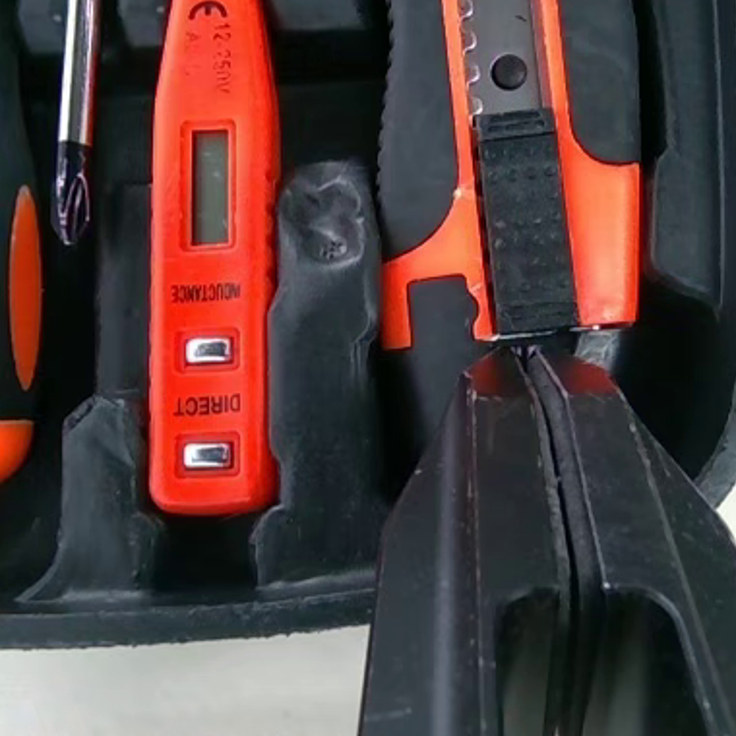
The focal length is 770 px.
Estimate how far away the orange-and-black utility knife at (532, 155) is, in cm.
10.7
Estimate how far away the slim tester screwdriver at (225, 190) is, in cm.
10.7
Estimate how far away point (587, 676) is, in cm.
6.3
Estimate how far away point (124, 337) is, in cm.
11.2
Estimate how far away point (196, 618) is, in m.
0.10
